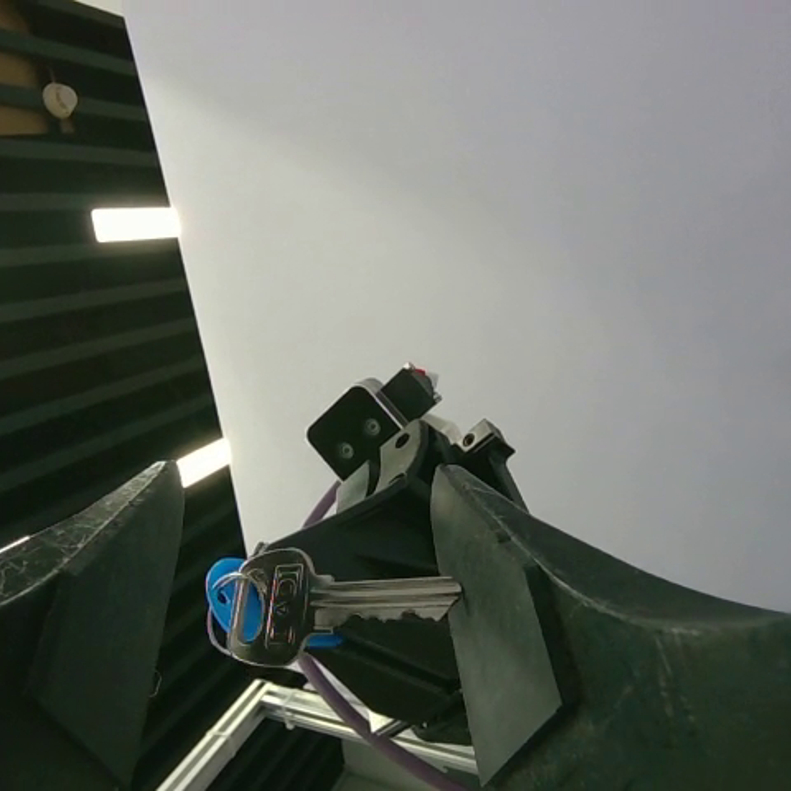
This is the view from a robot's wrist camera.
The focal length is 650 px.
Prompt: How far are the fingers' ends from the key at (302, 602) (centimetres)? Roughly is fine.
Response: approx. 3 cm

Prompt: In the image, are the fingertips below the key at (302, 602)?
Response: no

